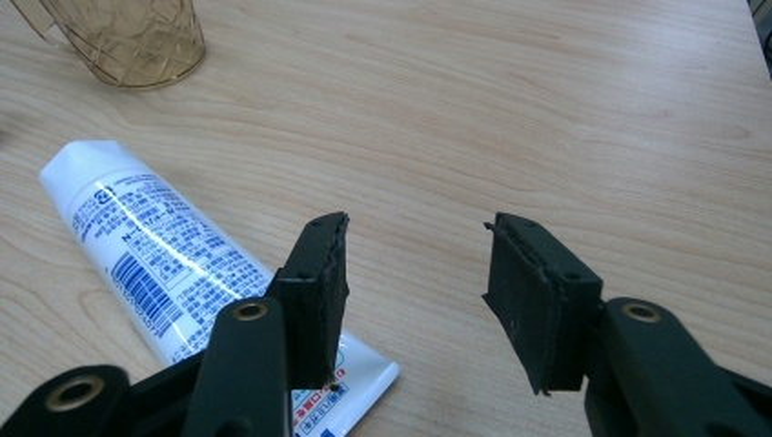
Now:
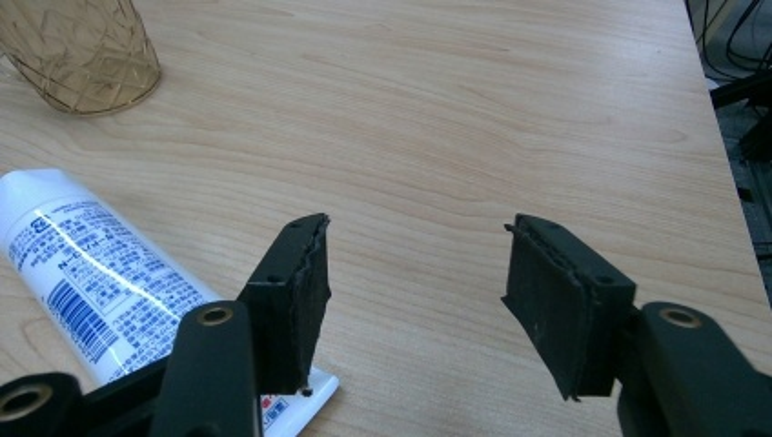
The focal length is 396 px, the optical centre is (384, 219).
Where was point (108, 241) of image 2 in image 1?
[169, 215]
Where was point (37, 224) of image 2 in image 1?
[100, 195]
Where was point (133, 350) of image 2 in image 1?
[198, 326]
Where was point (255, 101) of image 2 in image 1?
[301, 80]
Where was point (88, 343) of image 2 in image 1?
[152, 317]
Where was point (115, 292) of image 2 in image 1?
[178, 267]
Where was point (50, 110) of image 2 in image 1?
[96, 82]
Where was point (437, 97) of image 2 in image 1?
[487, 83]
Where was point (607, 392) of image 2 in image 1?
on the gripper
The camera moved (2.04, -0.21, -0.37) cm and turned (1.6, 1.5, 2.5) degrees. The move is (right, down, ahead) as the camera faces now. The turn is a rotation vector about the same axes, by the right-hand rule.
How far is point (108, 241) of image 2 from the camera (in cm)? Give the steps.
In image 1: (169, 215)
Lens distortion: small
Corrected for the turn = (169, 215) rotated by (-1.6, -1.5, -2.5) degrees = (156, 236)
Shift in x = 156 − 108 = 48 px
Pixels from centre = 156 − 384 = -228 px
Depth = (focal length × move right − pixels from centre × move ahead) / shift = (396 × 2.04 − (-228) × (-0.37)) / 48 = (807.84 − 84.36) / 48 = 723.48 / 48 = 15.1 cm
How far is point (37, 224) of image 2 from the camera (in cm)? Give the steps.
In image 1: (100, 195)
Lens distortion: small
Corrected for the turn = (100, 195) rotated by (-1.6, -1.5, -2.5) degrees = (84, 219)
Shift in x = 84 − 37 = 47 px
Pixels from centre = 84 − 384 = -300 px
Depth = (focal length × move right − pixels from centre × move ahead) / shift = (396 × 2.04 − (-300) × (-0.37)) / 47 = (807.84 − 111) / 47 = 696.84 / 47 = 14.8 cm
